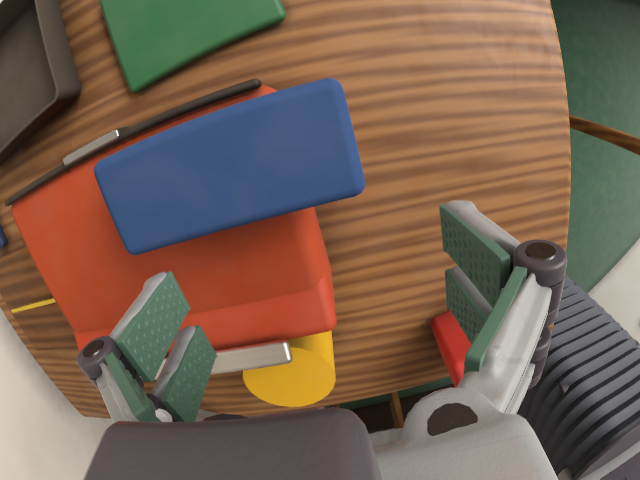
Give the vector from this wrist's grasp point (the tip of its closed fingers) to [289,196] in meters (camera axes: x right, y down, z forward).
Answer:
(-0.011, -0.041, 0.007)

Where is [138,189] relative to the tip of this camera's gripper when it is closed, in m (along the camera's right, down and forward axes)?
(-0.084, -0.046, 0.003)

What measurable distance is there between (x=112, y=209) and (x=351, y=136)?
0.400 feet

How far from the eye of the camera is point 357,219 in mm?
296

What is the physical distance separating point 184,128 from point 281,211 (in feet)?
0.190

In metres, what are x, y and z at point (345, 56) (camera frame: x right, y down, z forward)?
(0.021, -0.151, 0.237)

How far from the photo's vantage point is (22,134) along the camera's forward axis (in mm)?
211

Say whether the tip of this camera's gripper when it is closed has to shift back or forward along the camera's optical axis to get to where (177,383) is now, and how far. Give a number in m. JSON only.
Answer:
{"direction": "back", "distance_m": 0.025}

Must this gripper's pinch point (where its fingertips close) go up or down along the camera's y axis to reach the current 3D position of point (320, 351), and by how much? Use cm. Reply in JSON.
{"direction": "down", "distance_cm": 7.6}

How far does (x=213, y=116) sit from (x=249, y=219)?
49 mm

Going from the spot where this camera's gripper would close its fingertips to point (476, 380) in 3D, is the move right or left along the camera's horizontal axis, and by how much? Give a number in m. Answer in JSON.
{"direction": "right", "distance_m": 0.033}

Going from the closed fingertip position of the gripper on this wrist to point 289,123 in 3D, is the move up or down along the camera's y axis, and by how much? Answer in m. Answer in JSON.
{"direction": "up", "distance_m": 0.070}

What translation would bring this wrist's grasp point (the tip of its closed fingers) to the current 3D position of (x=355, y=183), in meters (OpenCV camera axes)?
(0.018, -0.046, 0.006)

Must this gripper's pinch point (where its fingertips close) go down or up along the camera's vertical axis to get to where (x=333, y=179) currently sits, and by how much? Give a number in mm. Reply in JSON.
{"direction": "up", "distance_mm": 48}

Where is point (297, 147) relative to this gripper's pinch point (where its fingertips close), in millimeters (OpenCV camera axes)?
(-7, -61, -2)

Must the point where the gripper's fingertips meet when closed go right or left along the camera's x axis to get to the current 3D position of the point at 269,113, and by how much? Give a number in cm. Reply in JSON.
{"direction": "left", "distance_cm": 1.8}

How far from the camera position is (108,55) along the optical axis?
0.222 meters

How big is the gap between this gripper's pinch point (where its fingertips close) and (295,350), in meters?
0.148

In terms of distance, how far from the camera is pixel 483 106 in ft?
0.831

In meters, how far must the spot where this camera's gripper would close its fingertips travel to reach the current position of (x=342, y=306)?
0.209
